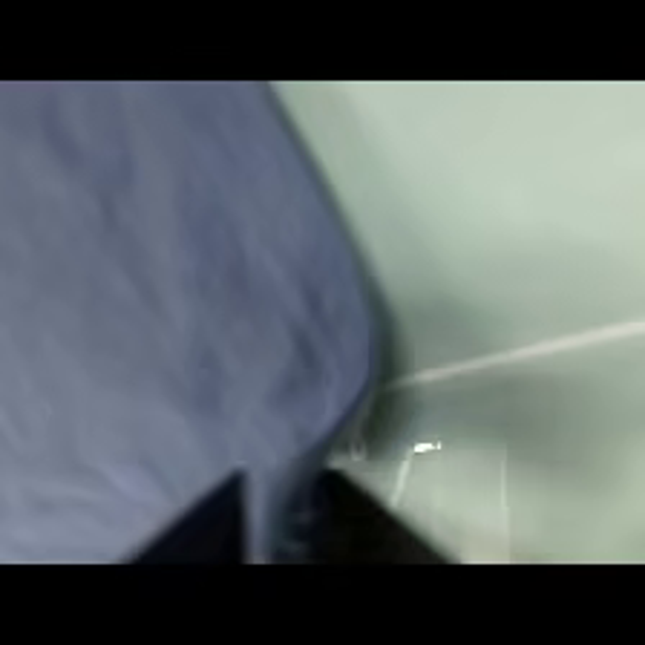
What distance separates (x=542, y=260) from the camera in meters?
0.125

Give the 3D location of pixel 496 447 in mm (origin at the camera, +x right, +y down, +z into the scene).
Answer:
(50, 21, 151)

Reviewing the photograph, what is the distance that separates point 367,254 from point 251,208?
2.6cm

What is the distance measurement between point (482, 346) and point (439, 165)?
0.041m

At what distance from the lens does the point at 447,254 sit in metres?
0.133

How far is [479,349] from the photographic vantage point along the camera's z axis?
0.143 meters

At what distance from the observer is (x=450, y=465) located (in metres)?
0.160

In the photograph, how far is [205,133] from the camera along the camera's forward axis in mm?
135

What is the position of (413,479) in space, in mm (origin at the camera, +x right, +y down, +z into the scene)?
(34, 31, 168)

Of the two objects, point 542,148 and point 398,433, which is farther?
point 398,433

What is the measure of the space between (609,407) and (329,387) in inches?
2.40

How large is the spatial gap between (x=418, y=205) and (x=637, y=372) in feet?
0.176

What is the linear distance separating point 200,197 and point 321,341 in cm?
4.3

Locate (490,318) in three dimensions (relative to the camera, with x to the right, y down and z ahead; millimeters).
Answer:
(44, -8, 137)

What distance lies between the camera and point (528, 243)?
0.407 ft

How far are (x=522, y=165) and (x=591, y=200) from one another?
0.51 inches

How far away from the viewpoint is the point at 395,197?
131mm

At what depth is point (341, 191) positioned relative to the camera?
133mm

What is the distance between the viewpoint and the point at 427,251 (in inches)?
5.31

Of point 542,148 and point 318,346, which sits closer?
point 542,148
